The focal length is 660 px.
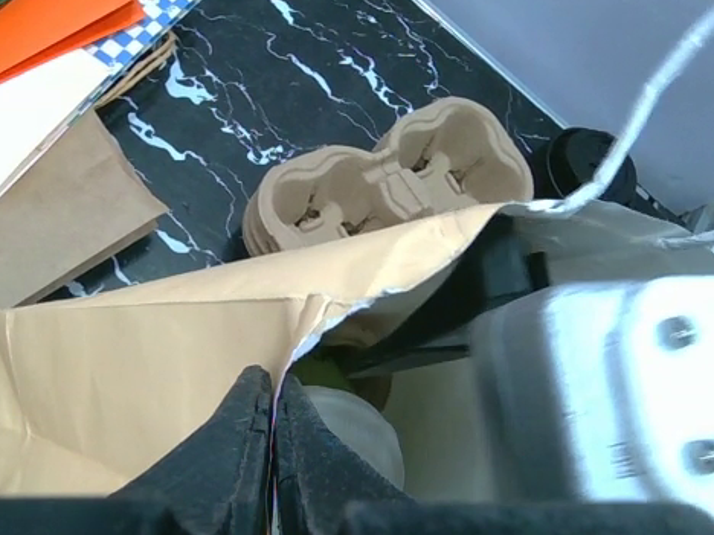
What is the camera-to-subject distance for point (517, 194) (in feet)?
1.650

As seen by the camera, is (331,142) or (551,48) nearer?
(331,142)

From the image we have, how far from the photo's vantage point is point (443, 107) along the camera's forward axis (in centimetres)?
49.8

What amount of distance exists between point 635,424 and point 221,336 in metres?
0.092

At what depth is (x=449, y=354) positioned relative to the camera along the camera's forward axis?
237 mm

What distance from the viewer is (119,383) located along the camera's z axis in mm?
190

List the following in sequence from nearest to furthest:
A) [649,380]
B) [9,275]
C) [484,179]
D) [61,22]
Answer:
1. [649,380]
2. [9,275]
3. [61,22]
4. [484,179]

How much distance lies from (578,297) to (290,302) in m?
0.060

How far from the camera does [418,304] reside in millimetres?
224

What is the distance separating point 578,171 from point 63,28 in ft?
1.319

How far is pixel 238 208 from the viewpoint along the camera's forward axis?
0.489 meters

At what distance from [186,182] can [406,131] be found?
163 mm

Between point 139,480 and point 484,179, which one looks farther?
point 484,179

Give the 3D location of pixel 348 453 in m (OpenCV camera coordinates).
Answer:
(-0.001, 0.027, 0.094)

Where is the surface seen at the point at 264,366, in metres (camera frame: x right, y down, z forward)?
(-0.021, 0.022, 0.146)

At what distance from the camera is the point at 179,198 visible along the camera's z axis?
18.54 inches

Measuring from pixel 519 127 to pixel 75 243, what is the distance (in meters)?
0.424

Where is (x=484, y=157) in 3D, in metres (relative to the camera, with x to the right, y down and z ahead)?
(0.093, -0.081, 0.512)

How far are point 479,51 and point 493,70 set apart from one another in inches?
1.07

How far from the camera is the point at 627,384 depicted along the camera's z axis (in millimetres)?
106

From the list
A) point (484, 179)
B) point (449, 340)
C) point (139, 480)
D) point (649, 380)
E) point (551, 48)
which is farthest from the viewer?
point (551, 48)

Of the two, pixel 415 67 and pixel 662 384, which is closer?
pixel 662 384

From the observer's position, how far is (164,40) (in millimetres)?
468
